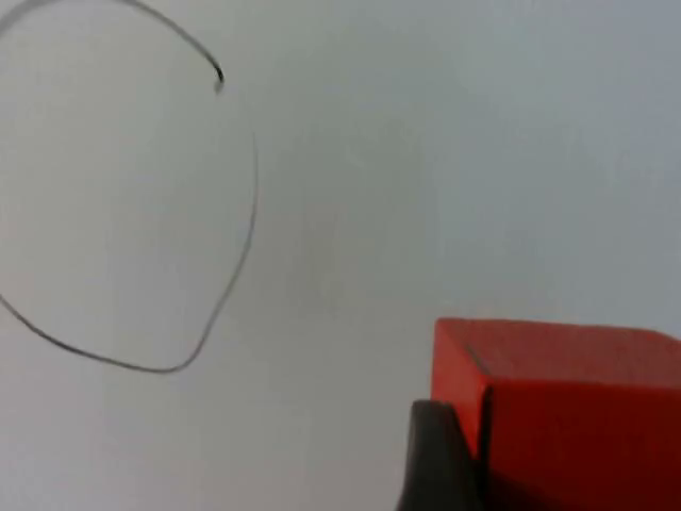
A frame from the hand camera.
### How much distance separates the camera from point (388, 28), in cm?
21.8

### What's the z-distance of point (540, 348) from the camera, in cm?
11.9

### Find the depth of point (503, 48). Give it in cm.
21.9

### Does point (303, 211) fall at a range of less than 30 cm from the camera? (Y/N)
Y

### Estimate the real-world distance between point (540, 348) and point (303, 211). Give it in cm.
11.9

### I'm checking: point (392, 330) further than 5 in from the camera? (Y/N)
Y

